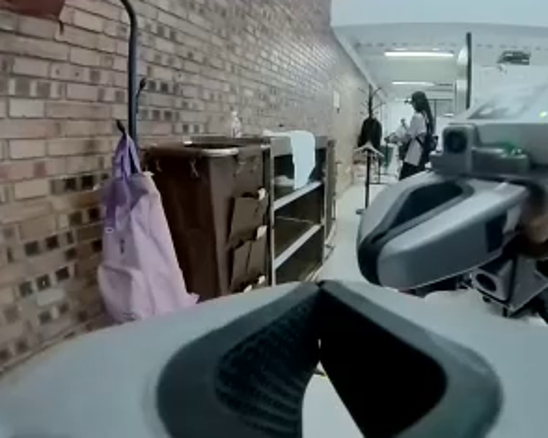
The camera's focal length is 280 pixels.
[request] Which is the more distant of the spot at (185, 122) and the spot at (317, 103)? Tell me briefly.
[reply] The spot at (317, 103), it's more distant.
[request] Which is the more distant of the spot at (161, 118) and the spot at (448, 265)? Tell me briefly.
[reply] The spot at (161, 118), it's more distant.
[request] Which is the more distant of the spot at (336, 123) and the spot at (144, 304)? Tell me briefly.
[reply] The spot at (336, 123), it's more distant.
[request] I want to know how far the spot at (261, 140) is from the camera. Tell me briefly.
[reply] 115.0 cm from the camera.
